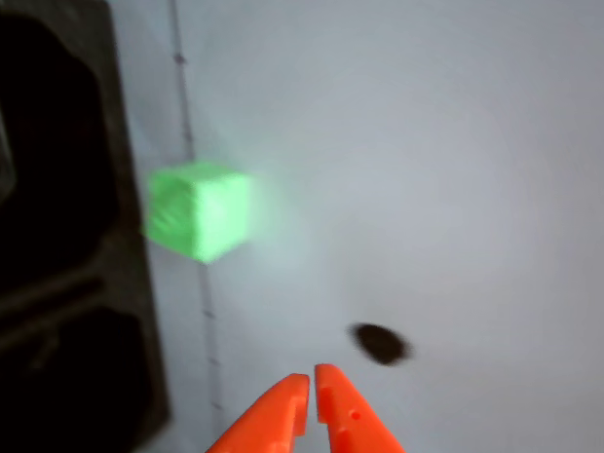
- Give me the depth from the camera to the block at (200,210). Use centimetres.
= 13.3
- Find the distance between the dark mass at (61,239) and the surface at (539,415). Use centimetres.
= 22.2
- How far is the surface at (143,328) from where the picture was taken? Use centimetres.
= 20.9
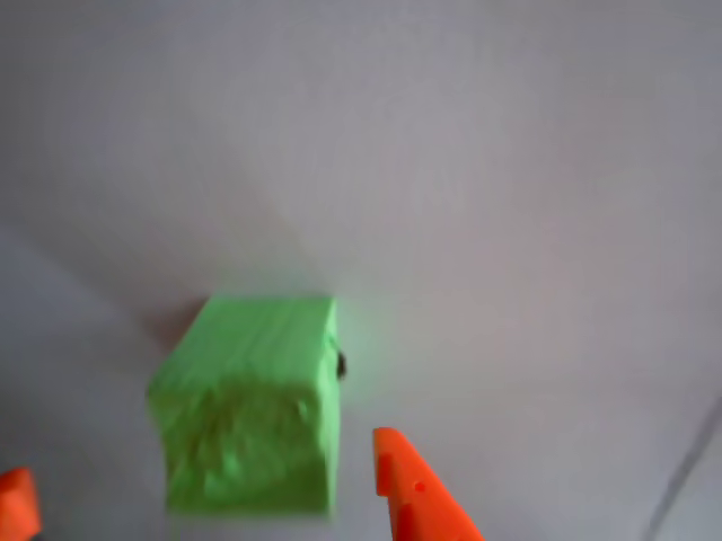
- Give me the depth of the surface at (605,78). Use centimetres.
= 9.5
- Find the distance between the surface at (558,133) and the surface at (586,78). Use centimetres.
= 1.3
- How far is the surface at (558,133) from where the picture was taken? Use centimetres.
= 10.0
